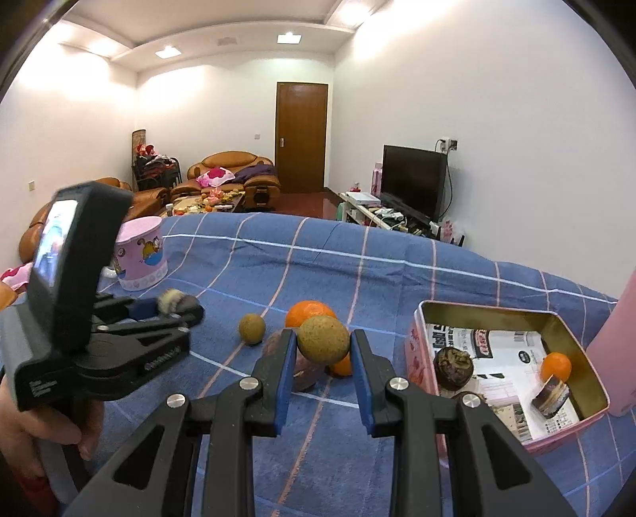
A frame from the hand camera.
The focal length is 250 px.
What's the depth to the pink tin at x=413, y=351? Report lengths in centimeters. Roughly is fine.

19 centimeters or so.

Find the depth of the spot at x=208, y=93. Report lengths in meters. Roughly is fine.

It's roughly 2.96 meters from the lens.

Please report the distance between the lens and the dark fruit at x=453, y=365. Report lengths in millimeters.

It's roughly 172 millimeters from the lens.

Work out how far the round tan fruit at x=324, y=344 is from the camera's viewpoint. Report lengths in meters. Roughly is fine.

About 0.11 meters from the camera.

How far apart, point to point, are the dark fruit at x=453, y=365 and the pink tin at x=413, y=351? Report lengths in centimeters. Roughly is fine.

My estimate is 4 centimeters.

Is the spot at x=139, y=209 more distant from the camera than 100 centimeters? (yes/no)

Yes.

